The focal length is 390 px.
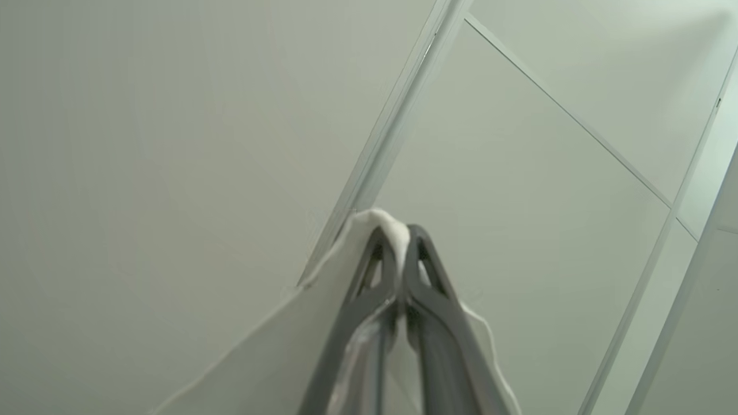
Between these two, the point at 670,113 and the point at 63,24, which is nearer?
the point at 63,24

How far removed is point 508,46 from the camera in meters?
0.750

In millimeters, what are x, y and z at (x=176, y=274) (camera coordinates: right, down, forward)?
(-288, 99, 618)

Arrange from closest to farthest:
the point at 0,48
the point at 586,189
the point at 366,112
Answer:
the point at 0,48 → the point at 366,112 → the point at 586,189

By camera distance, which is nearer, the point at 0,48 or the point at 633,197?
the point at 0,48

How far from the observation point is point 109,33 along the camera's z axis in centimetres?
50.7

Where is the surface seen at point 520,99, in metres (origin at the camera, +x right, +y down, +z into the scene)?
(0.326, -0.232, 0.805)

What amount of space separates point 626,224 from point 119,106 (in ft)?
3.876

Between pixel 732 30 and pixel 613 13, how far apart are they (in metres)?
0.582

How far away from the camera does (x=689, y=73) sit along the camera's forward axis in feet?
3.280

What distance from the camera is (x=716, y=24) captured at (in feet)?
3.297

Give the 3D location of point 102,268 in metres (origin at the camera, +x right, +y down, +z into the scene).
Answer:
(-0.369, 0.084, 0.575)

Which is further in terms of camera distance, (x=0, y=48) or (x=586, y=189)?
(x=586, y=189)

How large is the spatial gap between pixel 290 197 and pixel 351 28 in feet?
0.981

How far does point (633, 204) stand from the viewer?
1036 mm

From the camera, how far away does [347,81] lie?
654 mm

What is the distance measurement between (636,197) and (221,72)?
1.083 m

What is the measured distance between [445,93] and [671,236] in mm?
950

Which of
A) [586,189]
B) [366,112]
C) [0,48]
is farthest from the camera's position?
[586,189]

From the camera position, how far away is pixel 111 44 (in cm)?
51.1

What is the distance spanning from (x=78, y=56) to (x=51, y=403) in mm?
479

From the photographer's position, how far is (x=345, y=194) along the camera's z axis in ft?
2.306

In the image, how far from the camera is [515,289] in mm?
915
